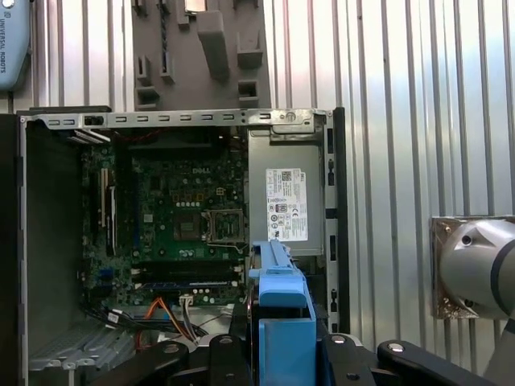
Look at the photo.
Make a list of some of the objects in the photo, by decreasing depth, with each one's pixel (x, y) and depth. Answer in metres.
- green motherboard: [171, 223], 0.477 m
- gray plastic tool holder: [208, 54], 0.420 m

